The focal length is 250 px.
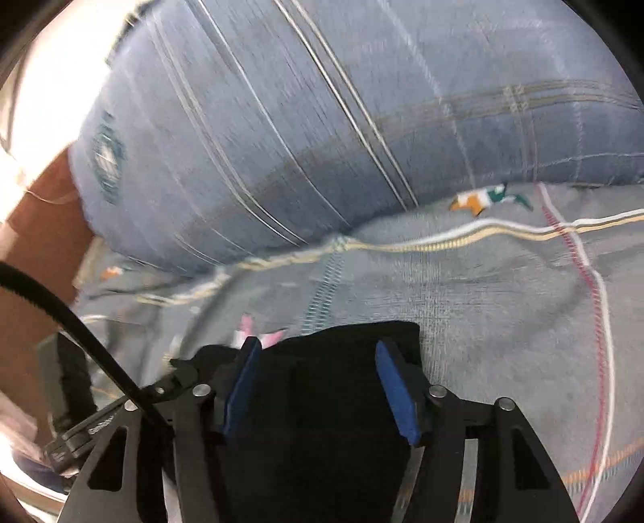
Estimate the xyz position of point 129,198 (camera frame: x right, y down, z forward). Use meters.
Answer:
(-0.331, -0.139, 0.326)

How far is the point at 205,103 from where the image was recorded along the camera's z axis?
0.691 ft

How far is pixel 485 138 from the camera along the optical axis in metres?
0.169

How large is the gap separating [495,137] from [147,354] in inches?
23.15

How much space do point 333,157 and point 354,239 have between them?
0.298ft

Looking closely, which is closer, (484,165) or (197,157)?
(484,165)

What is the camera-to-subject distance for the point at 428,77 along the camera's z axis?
0.491 ft

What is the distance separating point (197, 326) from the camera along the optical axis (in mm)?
299

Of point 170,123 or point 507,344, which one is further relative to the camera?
point 170,123

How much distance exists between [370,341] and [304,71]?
0.240 meters

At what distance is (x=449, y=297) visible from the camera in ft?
0.553

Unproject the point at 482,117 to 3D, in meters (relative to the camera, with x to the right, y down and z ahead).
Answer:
(0.153, -0.149, 0.156)

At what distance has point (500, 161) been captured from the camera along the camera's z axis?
0.588 feet

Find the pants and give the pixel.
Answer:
[322,402]

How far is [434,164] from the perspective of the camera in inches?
8.13

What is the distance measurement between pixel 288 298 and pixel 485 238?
20.0cm

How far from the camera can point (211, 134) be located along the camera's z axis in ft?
0.769
